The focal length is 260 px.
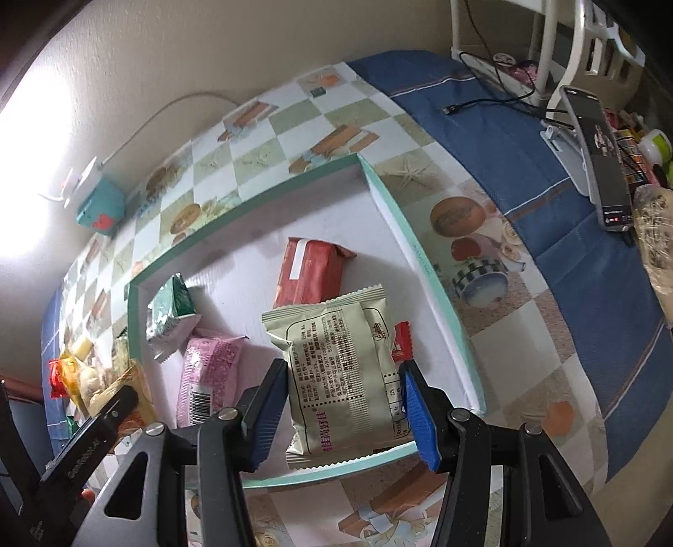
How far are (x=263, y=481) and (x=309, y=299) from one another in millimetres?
140

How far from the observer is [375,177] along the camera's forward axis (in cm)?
19.1

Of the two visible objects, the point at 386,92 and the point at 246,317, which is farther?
the point at 386,92

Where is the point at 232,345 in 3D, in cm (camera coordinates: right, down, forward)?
(-8.2, 3.7, 18.3)

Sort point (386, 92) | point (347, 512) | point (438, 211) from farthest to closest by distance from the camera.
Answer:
point (386, 92)
point (438, 211)
point (347, 512)

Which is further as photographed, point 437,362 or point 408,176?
point 408,176

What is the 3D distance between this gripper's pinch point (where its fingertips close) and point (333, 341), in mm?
25

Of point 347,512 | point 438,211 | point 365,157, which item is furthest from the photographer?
point 365,157

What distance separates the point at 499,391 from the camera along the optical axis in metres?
0.15

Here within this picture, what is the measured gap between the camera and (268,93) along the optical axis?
0.31 m

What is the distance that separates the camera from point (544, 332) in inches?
6.09

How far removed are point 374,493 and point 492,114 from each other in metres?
0.42

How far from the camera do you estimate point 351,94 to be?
0.27 m

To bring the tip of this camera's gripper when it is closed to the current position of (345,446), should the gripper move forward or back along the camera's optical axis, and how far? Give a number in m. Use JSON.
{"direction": "back", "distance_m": 0.031}

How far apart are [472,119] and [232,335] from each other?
1.153ft

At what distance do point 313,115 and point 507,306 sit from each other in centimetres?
30.8

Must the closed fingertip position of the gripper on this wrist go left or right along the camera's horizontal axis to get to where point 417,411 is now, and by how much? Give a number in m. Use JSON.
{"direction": "right", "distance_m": 0.026}

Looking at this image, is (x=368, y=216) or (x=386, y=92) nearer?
(x=368, y=216)

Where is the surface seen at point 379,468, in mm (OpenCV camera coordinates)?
(28, 124, 156)

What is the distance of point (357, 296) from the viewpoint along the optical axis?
4.91 inches

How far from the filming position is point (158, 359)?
19.1 centimetres

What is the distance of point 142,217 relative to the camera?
1.000 ft

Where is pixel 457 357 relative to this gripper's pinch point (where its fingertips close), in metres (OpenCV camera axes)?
(0.080, 0.007, 0.036)

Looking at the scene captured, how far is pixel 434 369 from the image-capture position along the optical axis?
16.7 centimetres

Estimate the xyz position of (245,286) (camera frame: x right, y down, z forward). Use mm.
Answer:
(-84, -9, 218)

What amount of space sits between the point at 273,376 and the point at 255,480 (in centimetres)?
12.7

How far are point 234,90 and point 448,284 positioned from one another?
1.416 feet
